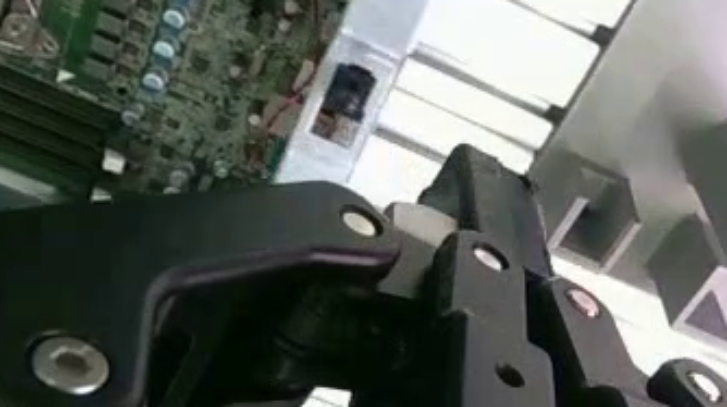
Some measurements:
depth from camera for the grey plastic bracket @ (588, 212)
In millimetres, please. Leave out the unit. 381
